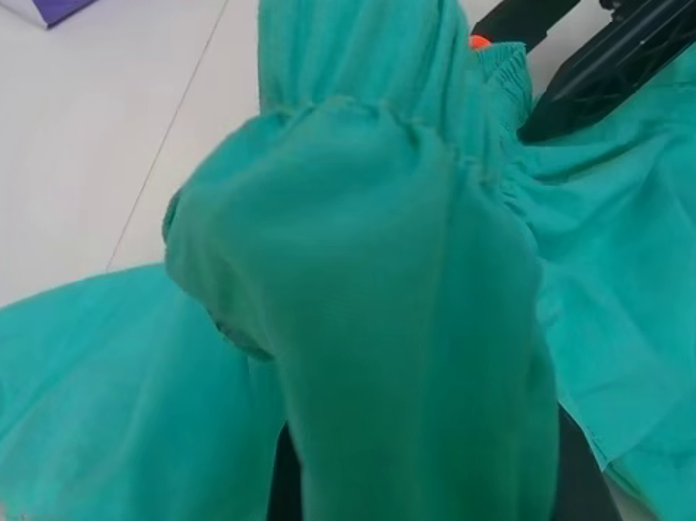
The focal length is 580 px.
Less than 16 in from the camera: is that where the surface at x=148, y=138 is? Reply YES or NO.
YES
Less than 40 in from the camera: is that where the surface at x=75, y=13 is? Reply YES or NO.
YES
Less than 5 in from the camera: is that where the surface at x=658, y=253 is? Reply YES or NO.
NO
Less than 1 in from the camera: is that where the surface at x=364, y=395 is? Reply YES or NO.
NO
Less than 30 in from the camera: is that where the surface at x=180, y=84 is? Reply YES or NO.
YES
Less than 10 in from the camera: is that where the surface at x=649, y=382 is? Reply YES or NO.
YES
